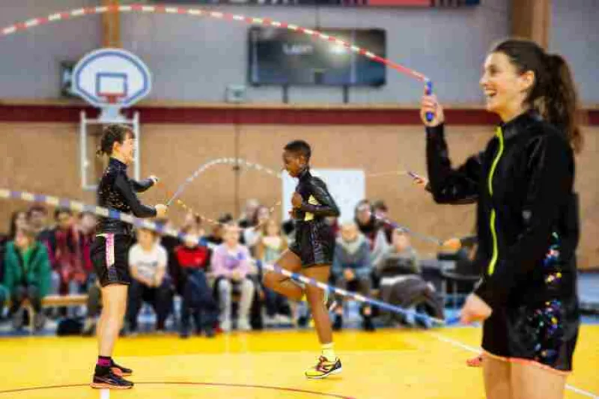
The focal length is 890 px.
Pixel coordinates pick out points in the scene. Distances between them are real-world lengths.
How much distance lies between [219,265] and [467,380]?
4.49m

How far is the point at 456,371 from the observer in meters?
7.61

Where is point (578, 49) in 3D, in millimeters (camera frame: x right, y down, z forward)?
(5617, -3016, 17906)

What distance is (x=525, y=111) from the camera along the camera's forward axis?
9.98 ft

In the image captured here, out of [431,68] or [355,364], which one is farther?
[431,68]

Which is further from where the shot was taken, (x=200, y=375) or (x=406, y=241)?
(x=406, y=241)

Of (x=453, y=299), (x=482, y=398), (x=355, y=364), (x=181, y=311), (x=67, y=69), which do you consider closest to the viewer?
(x=482, y=398)

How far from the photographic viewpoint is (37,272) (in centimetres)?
1067

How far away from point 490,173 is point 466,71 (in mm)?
14951

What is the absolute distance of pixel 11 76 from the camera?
16406 mm

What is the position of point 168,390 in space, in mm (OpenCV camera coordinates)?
(-979, 1431, 6664)

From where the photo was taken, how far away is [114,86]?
14875 mm

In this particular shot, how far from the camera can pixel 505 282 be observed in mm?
2805

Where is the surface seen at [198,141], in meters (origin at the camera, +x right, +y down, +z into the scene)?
(-1.93, -1.11, 16.89)

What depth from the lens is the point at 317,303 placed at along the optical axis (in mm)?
7172

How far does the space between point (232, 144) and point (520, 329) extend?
14.3m

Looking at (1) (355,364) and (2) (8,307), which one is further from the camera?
(2) (8,307)

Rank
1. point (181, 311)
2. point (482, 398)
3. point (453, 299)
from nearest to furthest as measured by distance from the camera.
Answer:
point (482, 398), point (181, 311), point (453, 299)

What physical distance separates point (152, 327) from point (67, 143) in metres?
6.33

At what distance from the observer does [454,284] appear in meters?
12.8

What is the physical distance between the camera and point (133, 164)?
53.0ft

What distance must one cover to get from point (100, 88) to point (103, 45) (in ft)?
5.79

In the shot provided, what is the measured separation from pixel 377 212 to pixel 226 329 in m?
3.47
